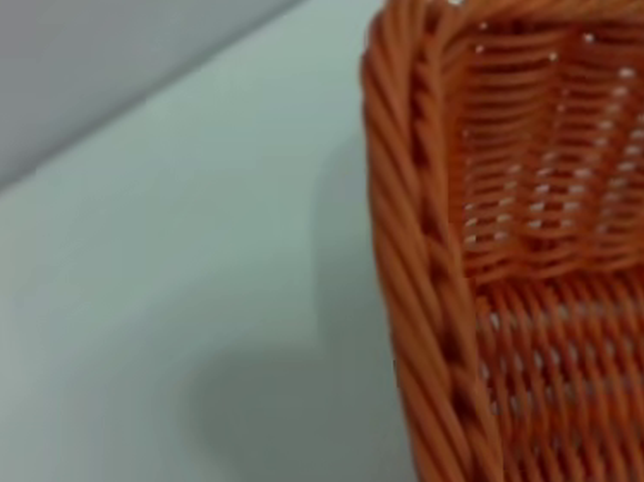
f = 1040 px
What's the depth to the spot at (349, 225)?
372mm
What distance is the spot at (299, 16) from the camera at?
419mm
Which is further off, the spot at (318, 373) or the spot at (294, 96)?
The spot at (294, 96)
Length of the straight line joining the spot at (318, 373) and the spot at (299, 16)?
151mm
Please report the distance between the lens and the spot at (267, 400).
346mm
